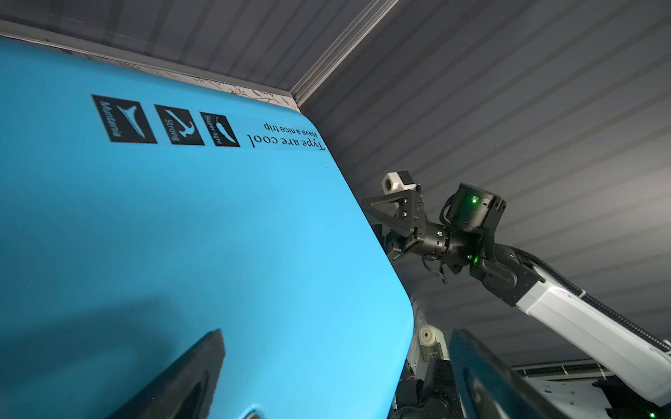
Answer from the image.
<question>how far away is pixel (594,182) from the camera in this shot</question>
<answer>About 507 mm.</answer>
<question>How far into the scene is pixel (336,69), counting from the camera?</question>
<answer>About 712 mm.</answer>
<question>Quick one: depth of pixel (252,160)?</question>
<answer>About 179 mm.</answer>
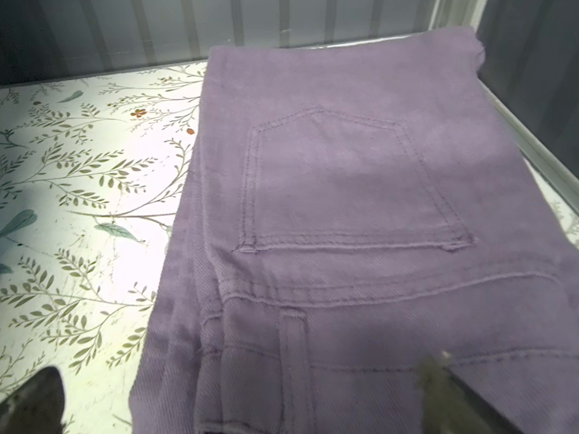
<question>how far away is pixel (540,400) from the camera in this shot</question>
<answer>About 146 mm.</answer>
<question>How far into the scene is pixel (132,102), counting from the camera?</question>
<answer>About 349 mm.</answer>
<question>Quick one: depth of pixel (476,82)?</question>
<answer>About 298 mm.</answer>
